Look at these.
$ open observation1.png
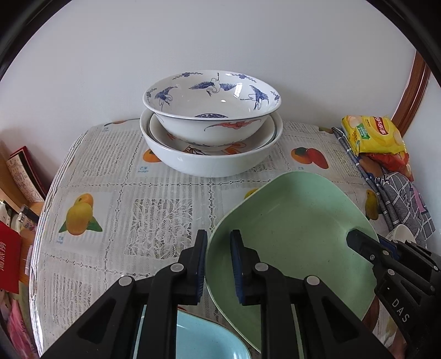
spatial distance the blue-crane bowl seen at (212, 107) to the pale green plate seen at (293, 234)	23.4 centimetres
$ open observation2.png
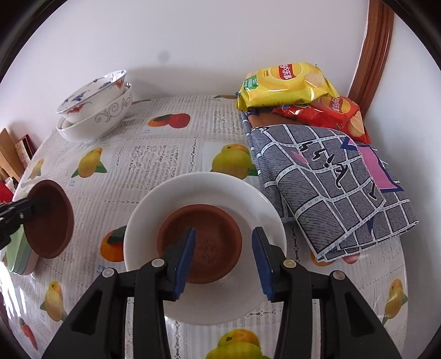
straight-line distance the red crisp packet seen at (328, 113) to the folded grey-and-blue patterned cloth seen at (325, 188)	17.4 centimetres
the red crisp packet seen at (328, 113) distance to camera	25.0 centimetres
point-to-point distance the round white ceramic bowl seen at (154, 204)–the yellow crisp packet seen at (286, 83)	27.9 centimetres
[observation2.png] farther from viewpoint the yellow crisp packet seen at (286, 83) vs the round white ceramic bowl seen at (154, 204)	the yellow crisp packet
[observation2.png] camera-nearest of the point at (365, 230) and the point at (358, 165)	the point at (365, 230)
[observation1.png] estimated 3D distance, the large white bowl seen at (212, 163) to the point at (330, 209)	12.8 centimetres
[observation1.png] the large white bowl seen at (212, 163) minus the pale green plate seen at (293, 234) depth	2.9 centimetres
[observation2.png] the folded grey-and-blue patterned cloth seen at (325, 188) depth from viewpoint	17.5 centimetres
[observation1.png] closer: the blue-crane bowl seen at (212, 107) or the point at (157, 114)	the point at (157, 114)
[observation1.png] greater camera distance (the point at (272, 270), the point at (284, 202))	the point at (284, 202)
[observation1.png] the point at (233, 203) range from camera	20.6 centimetres
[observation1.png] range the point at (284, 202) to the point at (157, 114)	16.1 centimetres
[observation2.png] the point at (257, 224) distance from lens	14.0 centimetres
